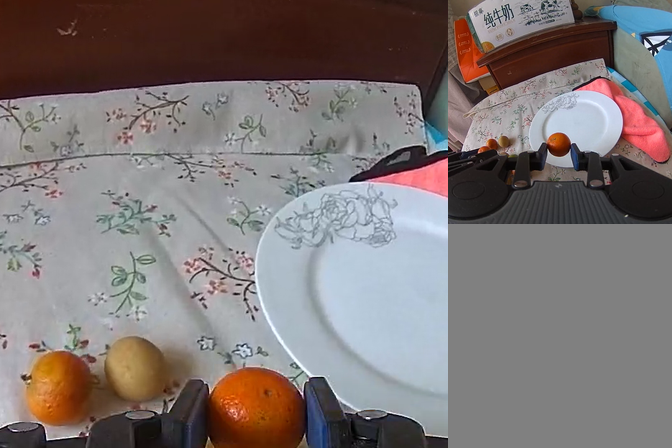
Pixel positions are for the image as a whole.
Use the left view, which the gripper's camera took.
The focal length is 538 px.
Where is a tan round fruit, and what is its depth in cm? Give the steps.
Location: (135, 368)
Edge pixels: (105, 375), (167, 363)
Span in pixels = sqrt((167 - 105)^2 + (375 - 363)^2) = 63 px
Real span ≈ 2.7 cm
Distance = focal length * real span / span in pixels = 538 * 2.7 / 63 = 23.1 cm
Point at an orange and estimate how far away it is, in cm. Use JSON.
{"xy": [256, 415], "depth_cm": 13.4}
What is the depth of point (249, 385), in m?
0.14
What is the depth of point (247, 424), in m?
0.13
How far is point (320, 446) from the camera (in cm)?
10.9
